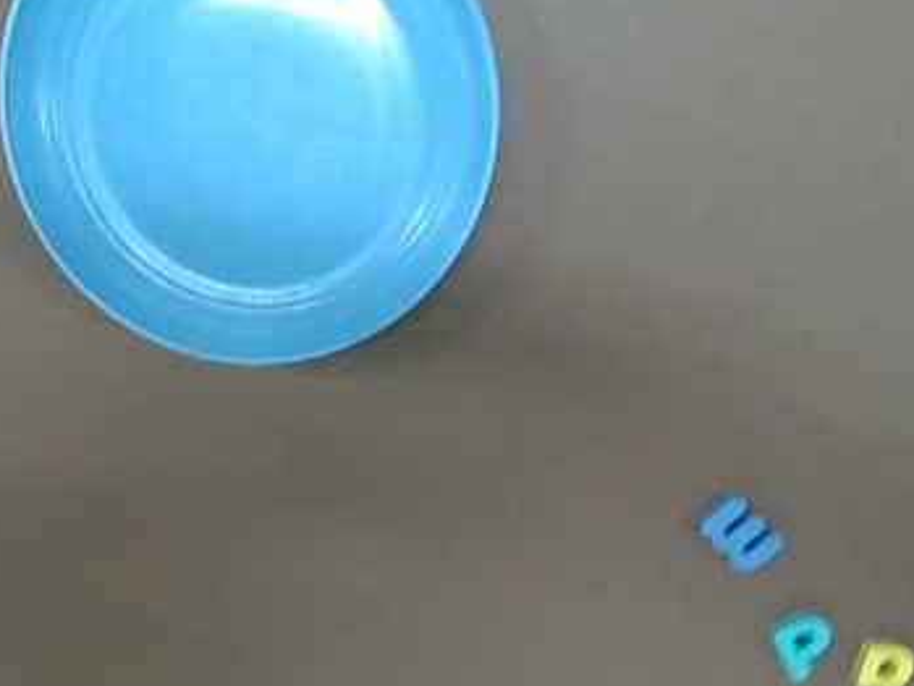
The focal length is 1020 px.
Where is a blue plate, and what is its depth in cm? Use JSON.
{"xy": [250, 74], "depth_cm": 40.5}
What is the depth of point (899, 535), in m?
0.470
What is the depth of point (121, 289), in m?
0.429
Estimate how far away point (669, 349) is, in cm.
44.4
